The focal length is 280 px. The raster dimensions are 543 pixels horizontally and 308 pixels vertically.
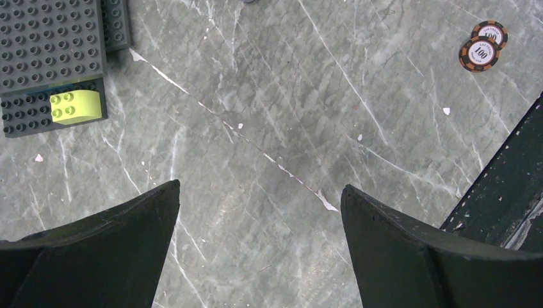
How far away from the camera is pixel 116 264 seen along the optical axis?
0.09 metres

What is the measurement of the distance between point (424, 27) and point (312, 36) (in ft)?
0.44

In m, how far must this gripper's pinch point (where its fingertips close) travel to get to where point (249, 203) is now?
0.18

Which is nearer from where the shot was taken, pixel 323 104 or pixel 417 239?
pixel 417 239

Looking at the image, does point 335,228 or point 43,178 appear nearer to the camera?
point 335,228

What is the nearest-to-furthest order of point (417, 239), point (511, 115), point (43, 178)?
point (417, 239) < point (511, 115) < point (43, 178)

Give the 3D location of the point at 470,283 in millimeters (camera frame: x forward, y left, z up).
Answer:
(54, -40, -25)

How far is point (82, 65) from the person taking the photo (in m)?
0.30

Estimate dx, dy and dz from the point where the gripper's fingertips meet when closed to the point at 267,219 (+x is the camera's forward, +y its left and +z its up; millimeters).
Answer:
(175, -2, -57)

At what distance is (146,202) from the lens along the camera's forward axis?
0.11m

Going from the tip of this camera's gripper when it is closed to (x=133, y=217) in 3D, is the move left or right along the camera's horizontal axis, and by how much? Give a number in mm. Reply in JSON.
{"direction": "left", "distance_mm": 43}

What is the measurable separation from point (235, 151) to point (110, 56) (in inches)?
8.06

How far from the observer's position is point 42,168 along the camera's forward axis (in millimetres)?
344

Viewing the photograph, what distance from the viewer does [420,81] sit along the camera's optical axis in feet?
1.07

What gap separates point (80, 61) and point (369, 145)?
338 mm

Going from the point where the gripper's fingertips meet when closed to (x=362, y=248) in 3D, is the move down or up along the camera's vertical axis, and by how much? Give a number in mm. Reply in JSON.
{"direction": "down", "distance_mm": 21}

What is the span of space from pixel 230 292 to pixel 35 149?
303 millimetres

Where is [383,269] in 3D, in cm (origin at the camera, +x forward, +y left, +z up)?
(9.3, -3.8, -3.8)

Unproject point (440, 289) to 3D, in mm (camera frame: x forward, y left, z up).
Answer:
(63, -39, -31)

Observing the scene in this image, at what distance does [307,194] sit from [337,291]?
0.380 feet

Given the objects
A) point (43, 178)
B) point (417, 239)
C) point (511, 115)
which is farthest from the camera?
point (43, 178)

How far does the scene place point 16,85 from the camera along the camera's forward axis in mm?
298

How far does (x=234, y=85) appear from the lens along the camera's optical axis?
340 millimetres

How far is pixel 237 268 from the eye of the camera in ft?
1.06

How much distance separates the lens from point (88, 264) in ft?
0.24

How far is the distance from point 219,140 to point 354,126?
0.16 meters

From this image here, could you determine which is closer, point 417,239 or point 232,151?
point 417,239
